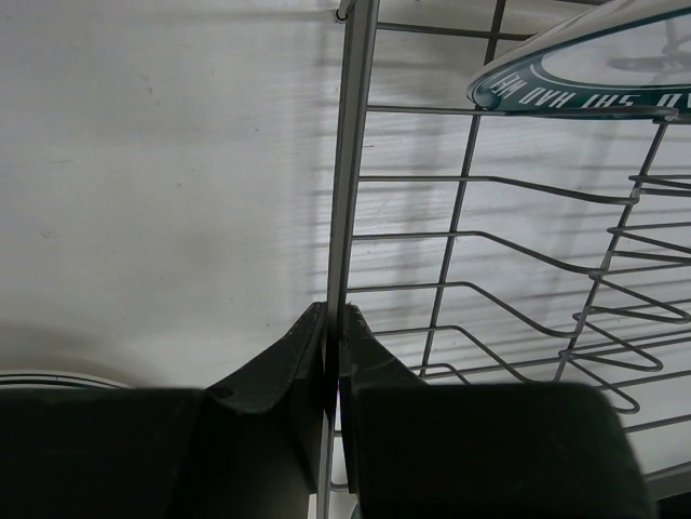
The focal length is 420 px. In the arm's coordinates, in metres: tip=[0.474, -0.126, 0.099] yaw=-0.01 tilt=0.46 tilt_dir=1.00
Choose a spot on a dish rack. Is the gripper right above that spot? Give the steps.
Dish rack: at (610, 350)
Going straight down, the gripper lands at: (298, 226)
Offset right in the picture: about 0.247 m
Offset up in the picture: about -0.142 m
Picture right, in the arm's axes = (cos(yaw), sin(yaw)) = (cos(-0.01), sin(-0.01)) = (1.000, -0.010)
Picture up, in the arm's axes = (-sin(yaw), cos(yaw)) = (0.010, 1.000)
Move = offset right * picture right + offset up * picture up = 0.247 * (1.000, -0.010) + (-0.142) * (0.010, 1.000) = (0.246, -0.144) m
New position = tip + move = (0.474, -0.126) + (0.246, -0.144) = (0.720, -0.270) m
Length of the move = sqrt(0.246^2 + (-0.144)^2) = 0.285 m
Lined up (within 0.02 m)? 0.285 >= 0.02, so no
